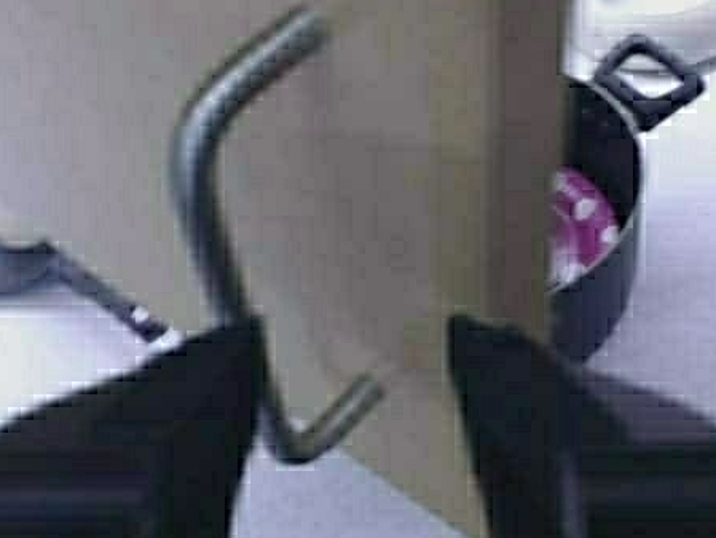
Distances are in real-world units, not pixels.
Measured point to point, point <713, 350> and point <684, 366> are 0.02 metres apart.
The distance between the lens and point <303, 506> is 0.57 metres.
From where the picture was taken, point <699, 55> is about 0.75 metres away.
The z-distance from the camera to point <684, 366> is 0.58 metres.
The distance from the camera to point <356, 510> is 0.56 metres.
